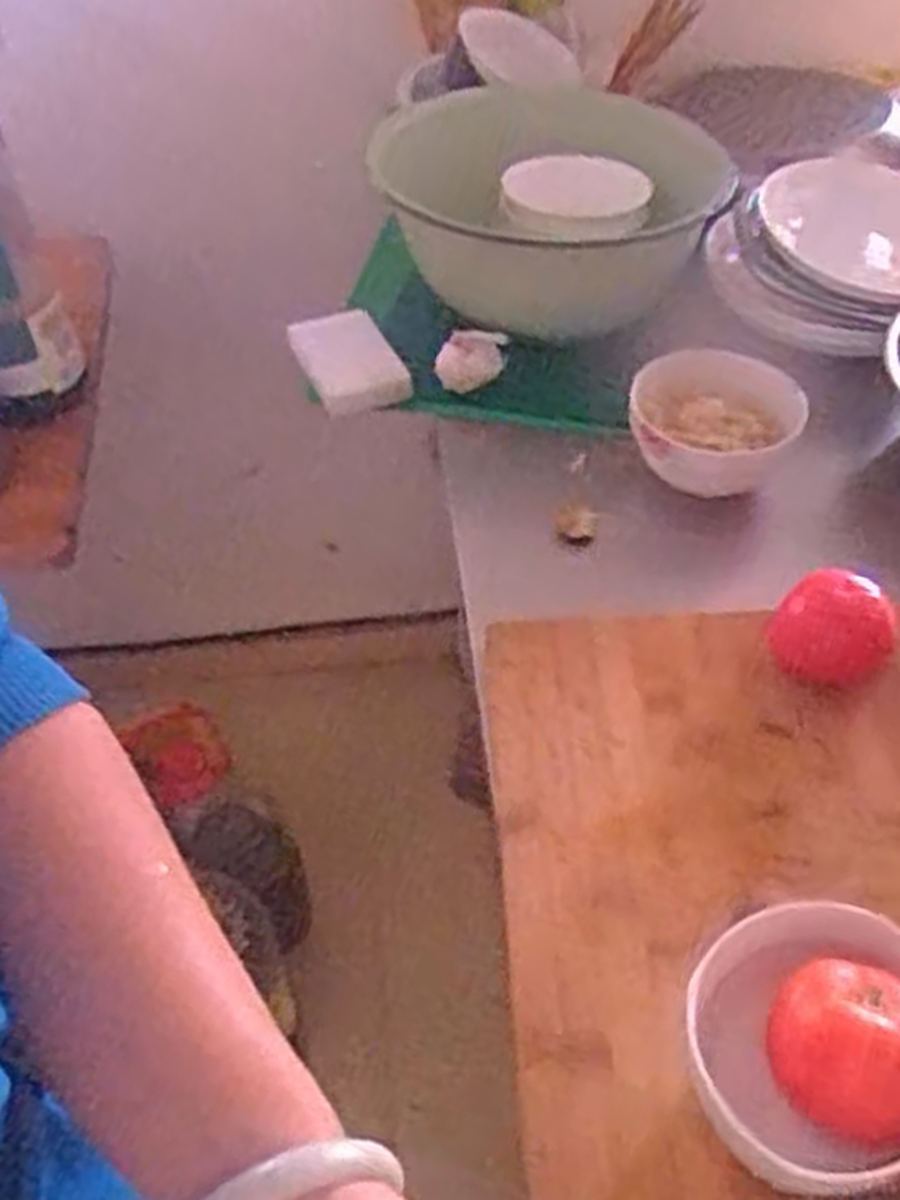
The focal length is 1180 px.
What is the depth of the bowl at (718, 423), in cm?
80.2
